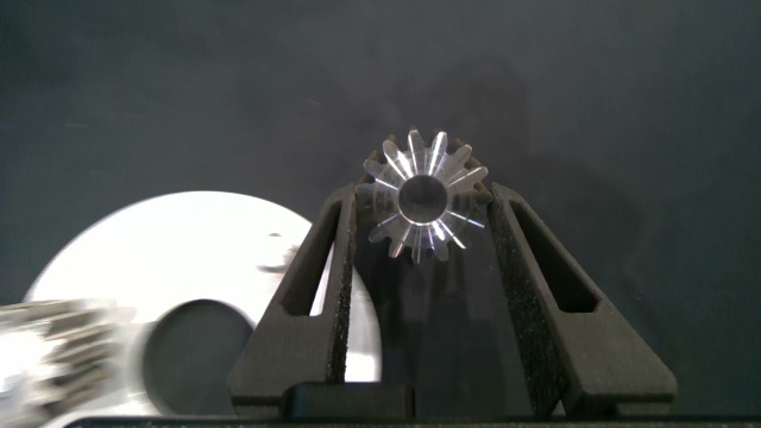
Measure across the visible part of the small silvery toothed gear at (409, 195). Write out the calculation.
Real size ≈ 3.1 cm
Opposite edges: (372, 195), (476, 195)
Size in pixels = 476 - 372 = 104 px
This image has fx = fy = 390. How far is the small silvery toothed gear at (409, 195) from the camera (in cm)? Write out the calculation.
Depth = focal length * real size / size in pixels = 390 * 3.1 / 104 = 11.6 cm
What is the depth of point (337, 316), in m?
0.08
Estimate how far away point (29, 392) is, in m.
0.12
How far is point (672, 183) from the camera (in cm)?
18.4
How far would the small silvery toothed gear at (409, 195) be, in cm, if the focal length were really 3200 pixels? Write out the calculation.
Depth = focal length * real size / size in pixels = 3200 * 3.1 / 104 = 95.4 cm
